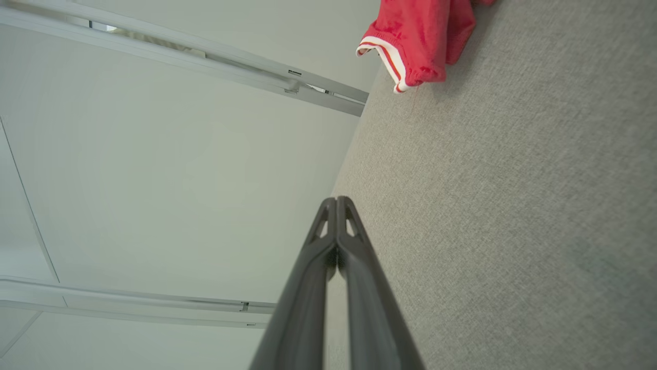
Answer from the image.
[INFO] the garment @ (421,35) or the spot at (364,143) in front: The garment @ (421,35).
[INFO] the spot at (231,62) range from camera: 0.652 meters.
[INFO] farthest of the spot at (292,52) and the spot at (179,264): The spot at (179,264).
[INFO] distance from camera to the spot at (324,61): 0.677 meters.
